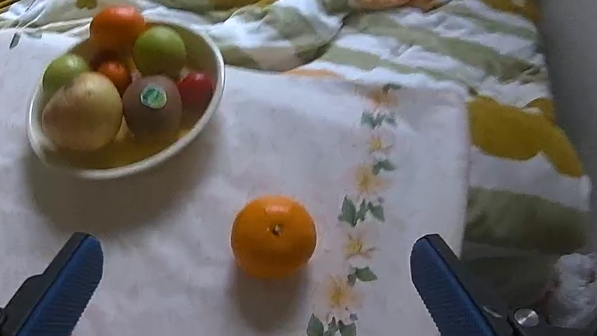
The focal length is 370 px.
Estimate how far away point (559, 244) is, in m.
0.363
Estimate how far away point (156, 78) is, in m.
0.313
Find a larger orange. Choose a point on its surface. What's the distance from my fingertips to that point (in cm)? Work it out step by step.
Where the fingertips would meet: at (257, 235), depth ~ 12.9 cm
Larger orange: at (273, 237), depth ~ 22.6 cm
Ahead = object depth - fingertip depth = 22.6 - 12.9 = 9.7 cm
Right of the fingertips ~ 1.1 cm
Down from the fingertips ~ 2.9 cm
Distance = sqrt(ahead**2 + right**2 + down**2) = sqrt(9.7**2 + 1.1**2 + 2.9**2) = 10.2 cm
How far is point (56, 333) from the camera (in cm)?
7.4
